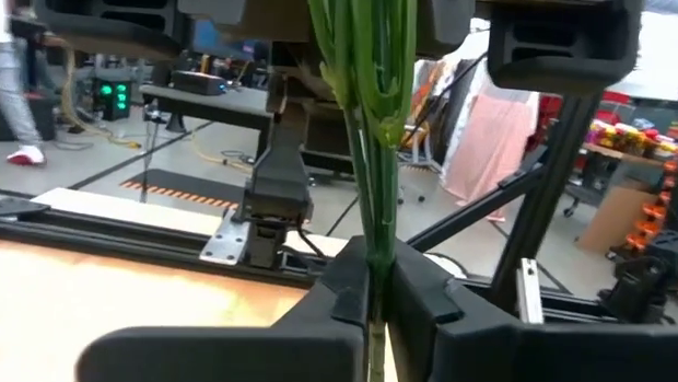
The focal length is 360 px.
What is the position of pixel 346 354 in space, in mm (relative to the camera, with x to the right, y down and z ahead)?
(1, 16, 35)

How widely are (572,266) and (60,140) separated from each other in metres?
4.905

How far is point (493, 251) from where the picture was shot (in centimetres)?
299.9

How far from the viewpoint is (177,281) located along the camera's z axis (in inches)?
17.90

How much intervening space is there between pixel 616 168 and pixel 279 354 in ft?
14.691

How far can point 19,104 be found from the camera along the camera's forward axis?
2.807 metres

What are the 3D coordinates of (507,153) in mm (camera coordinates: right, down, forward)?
(1746, -385, 3656)

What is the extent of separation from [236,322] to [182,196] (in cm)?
248.2

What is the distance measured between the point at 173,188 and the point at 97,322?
2594 millimetres

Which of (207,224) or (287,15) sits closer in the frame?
(287,15)

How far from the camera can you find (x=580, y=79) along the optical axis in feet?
0.368

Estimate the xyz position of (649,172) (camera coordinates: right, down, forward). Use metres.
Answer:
(2.852, -0.172, 3.230)

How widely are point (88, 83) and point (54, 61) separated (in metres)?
0.396

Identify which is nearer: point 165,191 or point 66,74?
point 165,191

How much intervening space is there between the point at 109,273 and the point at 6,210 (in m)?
0.194

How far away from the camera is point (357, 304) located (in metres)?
0.065

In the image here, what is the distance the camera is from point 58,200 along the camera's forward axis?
57.1 cm

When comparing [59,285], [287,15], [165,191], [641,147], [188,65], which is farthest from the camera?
[641,147]

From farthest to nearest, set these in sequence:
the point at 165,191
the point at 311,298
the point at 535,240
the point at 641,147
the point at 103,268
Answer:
the point at 641,147 > the point at 165,191 > the point at 535,240 > the point at 103,268 > the point at 311,298

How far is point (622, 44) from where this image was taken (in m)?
0.108

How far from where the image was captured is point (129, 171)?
3.026 meters

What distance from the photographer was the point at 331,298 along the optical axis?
2.64 inches

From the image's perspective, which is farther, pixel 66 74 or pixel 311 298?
pixel 66 74
